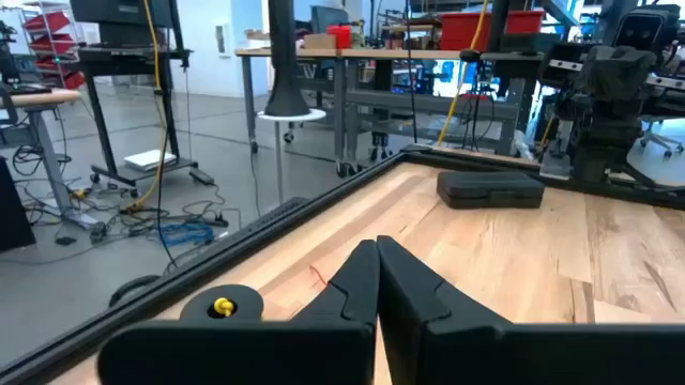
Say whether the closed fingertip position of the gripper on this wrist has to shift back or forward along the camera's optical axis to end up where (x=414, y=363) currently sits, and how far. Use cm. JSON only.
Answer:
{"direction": "back", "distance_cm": 4.4}

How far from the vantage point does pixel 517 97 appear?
2.091 meters

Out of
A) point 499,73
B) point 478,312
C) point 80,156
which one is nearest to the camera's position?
point 478,312

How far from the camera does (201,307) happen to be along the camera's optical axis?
0.289m

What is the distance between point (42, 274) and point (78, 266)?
0.139 metres

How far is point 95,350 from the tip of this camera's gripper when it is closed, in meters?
0.298

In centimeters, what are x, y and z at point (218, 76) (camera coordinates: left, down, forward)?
(214.1, -202.7, 584.4)

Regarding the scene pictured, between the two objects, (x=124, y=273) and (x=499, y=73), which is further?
(x=124, y=273)

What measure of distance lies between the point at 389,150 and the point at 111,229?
229.4 cm

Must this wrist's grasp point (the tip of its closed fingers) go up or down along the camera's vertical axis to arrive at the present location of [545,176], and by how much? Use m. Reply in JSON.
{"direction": "up", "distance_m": 0.056}

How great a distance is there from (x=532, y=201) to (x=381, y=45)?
2.510 meters

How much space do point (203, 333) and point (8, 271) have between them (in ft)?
7.384

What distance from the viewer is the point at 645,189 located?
2.003ft

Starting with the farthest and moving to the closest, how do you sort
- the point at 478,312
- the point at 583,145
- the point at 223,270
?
the point at 583,145
the point at 223,270
the point at 478,312

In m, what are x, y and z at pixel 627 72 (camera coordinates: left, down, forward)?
(-0.358, -0.157, 0.434)

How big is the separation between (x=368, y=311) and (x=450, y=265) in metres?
0.376

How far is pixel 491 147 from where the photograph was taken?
228.0cm

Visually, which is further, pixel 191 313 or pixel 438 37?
pixel 438 37

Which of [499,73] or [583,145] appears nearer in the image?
[583,145]

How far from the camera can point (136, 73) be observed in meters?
2.341

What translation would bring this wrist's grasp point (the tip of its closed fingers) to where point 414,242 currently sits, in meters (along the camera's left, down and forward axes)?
(-0.082, 0.043, 0.352)

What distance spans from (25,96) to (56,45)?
5364 millimetres

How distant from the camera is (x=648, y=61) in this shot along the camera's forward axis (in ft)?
1.394

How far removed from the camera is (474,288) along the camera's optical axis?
0.373m

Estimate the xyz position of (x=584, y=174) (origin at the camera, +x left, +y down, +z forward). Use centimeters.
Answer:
(-44.3, -3.9, 63.5)

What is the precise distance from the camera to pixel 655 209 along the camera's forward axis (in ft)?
1.887

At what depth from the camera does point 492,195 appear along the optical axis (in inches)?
21.97
